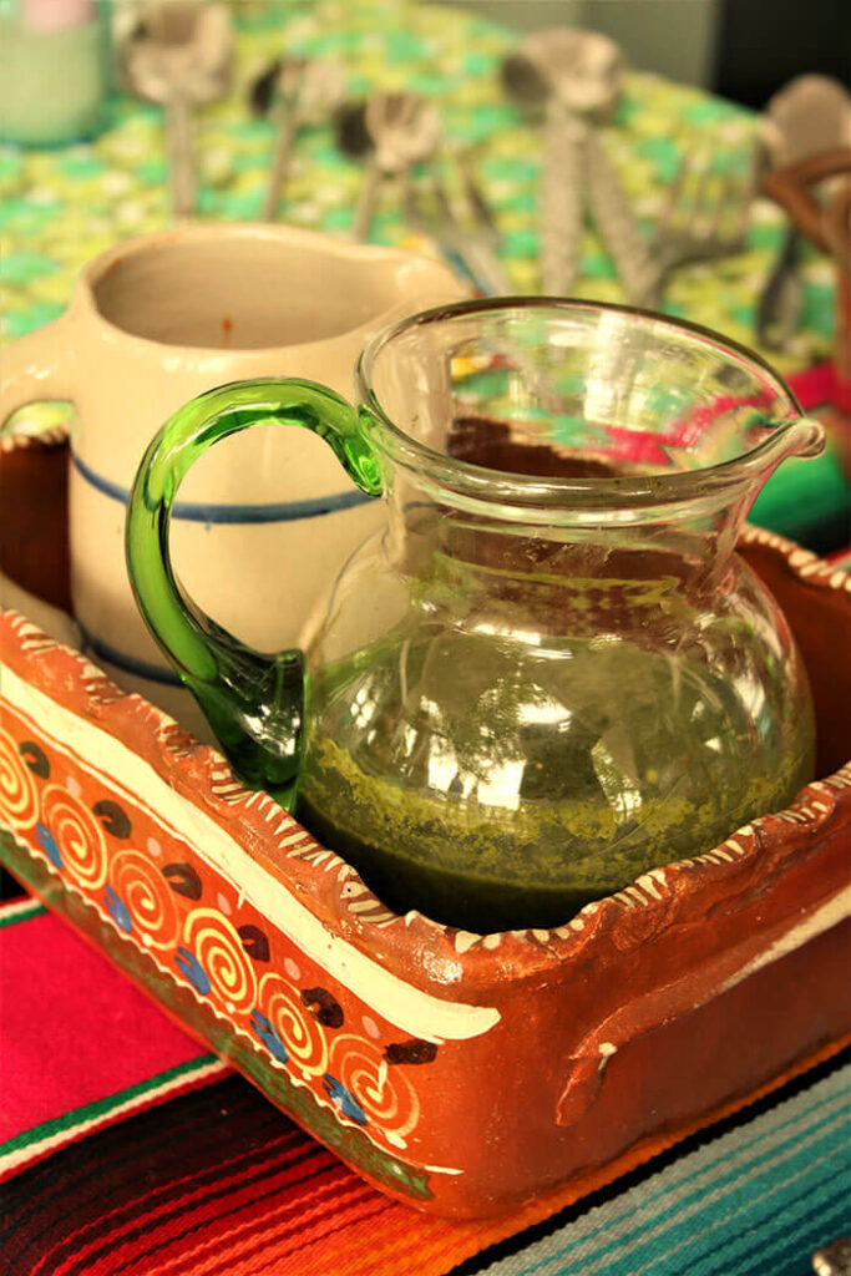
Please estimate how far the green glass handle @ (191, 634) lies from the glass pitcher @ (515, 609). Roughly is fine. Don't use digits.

ten centimetres

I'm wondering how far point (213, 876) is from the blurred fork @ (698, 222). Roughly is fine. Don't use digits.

eighty-one centimetres

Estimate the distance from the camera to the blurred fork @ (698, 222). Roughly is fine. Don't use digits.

one hundred thirty-five centimetres

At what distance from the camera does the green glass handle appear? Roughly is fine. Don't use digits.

sixty-six centimetres

